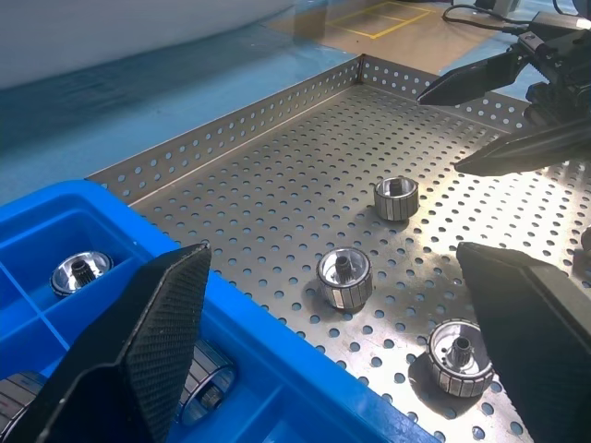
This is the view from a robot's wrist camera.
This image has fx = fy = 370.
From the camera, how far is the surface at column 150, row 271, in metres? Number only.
0.081
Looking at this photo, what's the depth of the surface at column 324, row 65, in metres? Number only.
0.565
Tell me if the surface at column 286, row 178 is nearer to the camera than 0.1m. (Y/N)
N.
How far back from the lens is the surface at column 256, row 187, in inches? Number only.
13.2
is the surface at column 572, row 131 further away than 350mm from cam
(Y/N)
N.
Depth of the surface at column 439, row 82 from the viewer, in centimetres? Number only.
27.4
